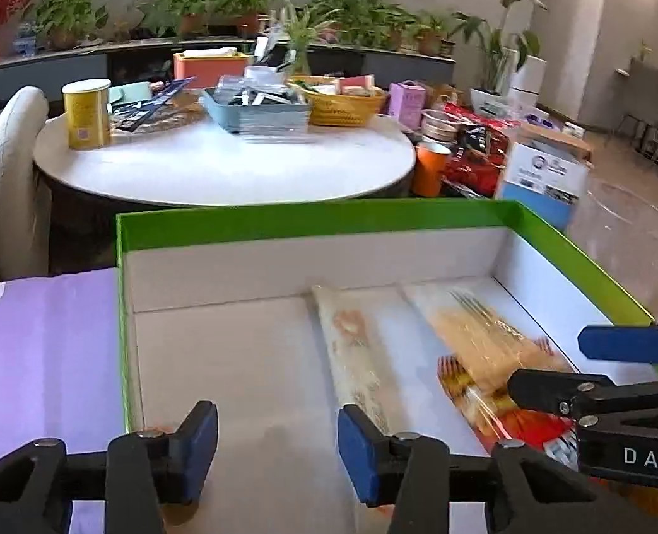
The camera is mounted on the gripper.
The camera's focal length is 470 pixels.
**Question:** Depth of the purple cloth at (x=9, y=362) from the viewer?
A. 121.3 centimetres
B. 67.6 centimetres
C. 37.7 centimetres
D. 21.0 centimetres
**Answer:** D

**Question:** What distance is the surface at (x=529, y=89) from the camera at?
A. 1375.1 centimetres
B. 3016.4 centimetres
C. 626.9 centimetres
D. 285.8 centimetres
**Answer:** D

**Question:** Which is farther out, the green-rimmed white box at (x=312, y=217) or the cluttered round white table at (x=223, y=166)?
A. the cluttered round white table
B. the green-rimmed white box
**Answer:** A

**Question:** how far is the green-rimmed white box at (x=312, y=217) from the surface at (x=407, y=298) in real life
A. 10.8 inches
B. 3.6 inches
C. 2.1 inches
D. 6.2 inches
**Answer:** B

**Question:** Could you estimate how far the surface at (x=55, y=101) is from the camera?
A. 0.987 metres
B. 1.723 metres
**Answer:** B

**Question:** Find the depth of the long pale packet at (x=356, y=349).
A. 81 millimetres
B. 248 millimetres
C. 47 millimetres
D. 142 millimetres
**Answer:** B

